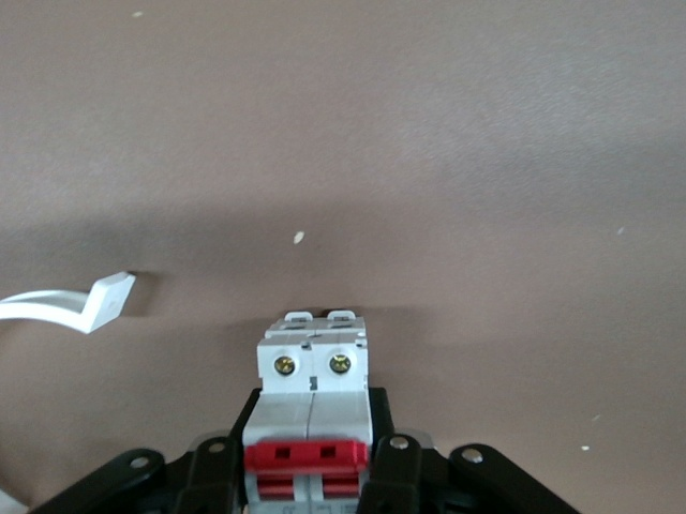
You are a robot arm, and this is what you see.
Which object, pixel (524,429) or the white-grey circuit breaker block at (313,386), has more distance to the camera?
Pixel (524,429)
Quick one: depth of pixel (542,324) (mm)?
174 millimeters
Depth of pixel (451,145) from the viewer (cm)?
16.2 centimeters
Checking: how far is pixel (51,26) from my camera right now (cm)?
15.7 centimeters
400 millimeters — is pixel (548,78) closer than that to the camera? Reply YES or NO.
YES
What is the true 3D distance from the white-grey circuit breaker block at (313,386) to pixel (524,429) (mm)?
108 millimeters
